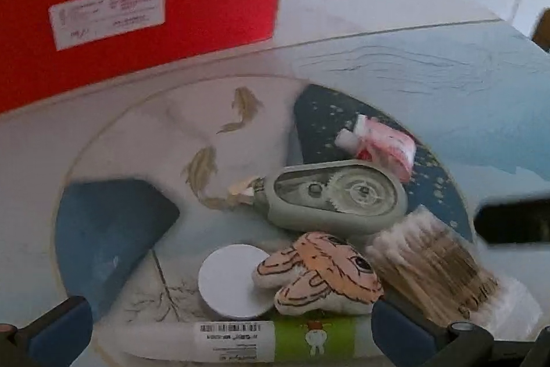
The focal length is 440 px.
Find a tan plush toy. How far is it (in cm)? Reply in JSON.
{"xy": [319, 274], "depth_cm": 17.9}
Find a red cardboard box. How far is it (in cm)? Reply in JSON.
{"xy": [25, 6], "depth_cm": 23.3}
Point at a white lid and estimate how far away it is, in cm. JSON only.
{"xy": [225, 274], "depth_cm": 19.7}
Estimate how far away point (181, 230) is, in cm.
22.8
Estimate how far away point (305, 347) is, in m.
0.172
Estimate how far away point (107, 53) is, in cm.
29.2
